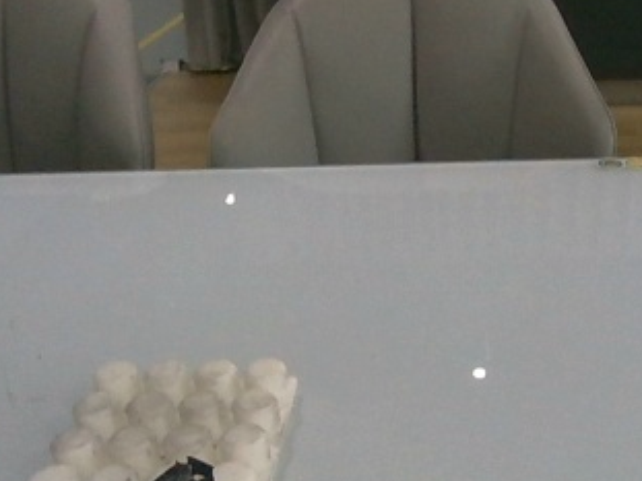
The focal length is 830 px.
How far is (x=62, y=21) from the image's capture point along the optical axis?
1.093 metres

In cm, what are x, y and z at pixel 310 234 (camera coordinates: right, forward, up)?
(-0.8, 76.3, 0.5)

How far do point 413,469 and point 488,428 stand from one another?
0.191 feet

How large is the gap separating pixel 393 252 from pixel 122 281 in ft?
0.752

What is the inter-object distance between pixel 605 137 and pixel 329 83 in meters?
0.342

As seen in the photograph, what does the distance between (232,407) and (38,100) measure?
2.421ft

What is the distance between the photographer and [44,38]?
110.3cm

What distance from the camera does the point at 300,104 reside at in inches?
40.51

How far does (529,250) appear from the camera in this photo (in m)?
0.698

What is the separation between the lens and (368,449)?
1.607 ft

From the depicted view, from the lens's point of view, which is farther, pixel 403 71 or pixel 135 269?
pixel 403 71

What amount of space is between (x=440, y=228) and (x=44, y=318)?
1.120ft

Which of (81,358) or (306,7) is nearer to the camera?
(81,358)

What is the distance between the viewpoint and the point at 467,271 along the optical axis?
0.679 meters

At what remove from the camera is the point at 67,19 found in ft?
3.580

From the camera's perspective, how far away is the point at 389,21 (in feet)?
3.340

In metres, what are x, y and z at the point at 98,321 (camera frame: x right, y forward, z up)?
(-0.169, 0.657, -0.063)

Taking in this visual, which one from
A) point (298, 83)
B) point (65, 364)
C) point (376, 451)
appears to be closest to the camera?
point (376, 451)

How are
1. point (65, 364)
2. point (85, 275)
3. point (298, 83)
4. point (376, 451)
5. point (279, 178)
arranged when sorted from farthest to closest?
point (298, 83) > point (279, 178) > point (85, 275) > point (65, 364) > point (376, 451)

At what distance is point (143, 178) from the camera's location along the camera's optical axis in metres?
0.902

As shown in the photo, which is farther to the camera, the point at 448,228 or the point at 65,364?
the point at 448,228

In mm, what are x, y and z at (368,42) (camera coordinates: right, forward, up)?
(60, 1020, 241)

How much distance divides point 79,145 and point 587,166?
2.060ft
